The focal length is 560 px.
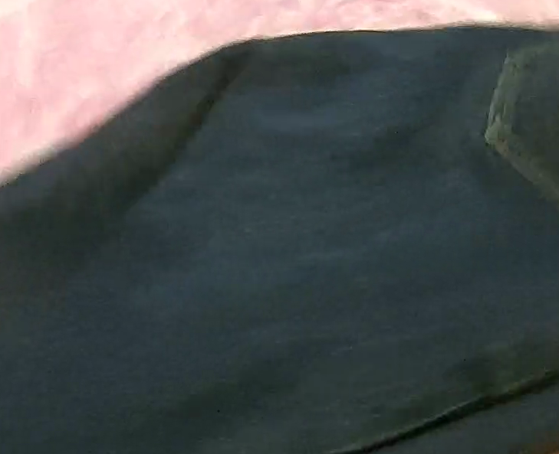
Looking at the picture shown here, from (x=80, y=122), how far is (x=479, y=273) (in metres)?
0.260

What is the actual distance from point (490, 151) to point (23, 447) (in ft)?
0.764

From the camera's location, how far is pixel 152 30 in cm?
41.0

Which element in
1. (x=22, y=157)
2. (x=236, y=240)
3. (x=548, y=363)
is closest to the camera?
(x=548, y=363)

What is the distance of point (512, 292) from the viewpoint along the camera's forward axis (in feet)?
0.669

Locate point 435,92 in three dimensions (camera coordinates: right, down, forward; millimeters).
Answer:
(74, -69, 274)

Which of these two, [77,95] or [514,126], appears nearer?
[514,126]

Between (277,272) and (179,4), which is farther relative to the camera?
(179,4)

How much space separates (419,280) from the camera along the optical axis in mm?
213

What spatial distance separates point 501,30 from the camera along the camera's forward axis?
11.59 inches

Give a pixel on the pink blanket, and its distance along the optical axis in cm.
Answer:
(3,84), 40.7 cm

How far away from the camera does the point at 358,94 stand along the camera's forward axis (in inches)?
11.00

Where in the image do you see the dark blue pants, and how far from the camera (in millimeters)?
(356, 245), 228 millimeters

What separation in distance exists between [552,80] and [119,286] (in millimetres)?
231

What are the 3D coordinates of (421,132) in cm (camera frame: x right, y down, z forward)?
(6.3, -4.6, 25.9)

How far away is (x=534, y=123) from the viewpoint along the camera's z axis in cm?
25.4

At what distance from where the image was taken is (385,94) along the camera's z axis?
277 mm

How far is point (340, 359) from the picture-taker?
0.651 feet

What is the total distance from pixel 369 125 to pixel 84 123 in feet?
0.600
